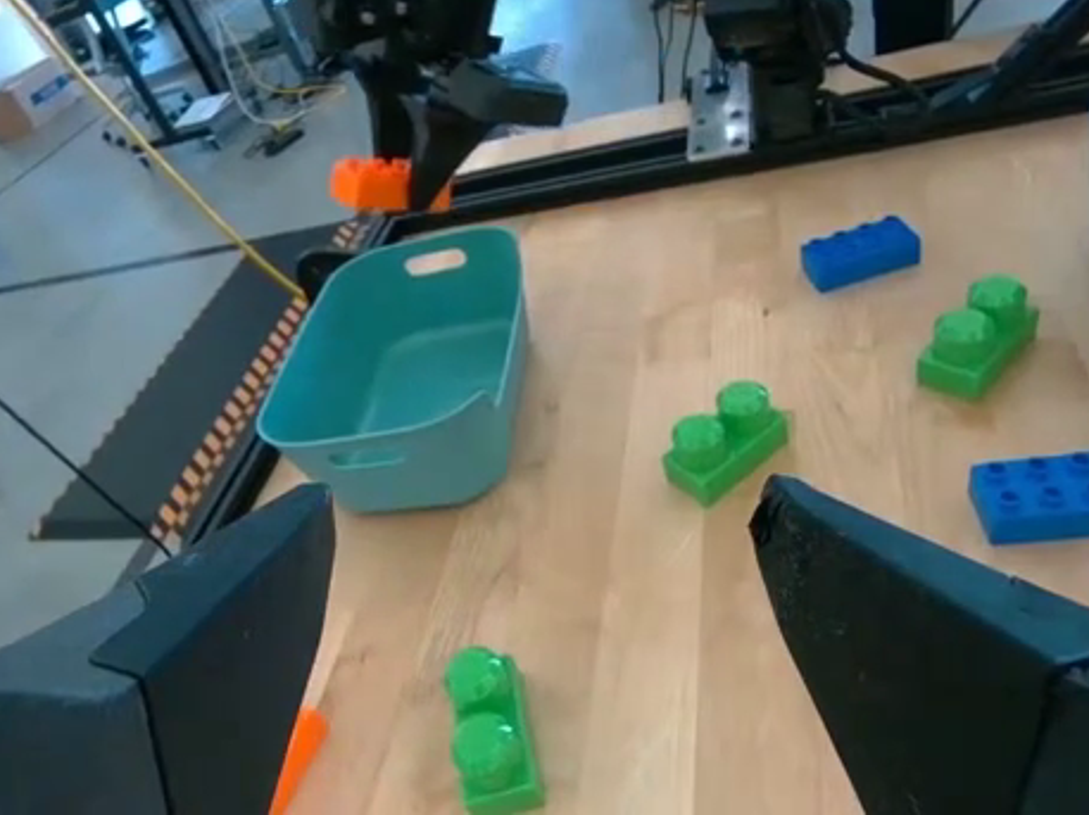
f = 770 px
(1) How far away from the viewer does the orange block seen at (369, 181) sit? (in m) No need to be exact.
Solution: 0.44 m.
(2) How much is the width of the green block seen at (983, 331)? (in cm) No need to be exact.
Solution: 4 cm wide.
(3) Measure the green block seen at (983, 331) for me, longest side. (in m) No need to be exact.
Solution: That's around 0.07 m.
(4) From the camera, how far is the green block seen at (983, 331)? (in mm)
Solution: Approximately 385 mm.
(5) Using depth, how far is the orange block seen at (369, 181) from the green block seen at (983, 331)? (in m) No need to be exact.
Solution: 0.33 m or so.
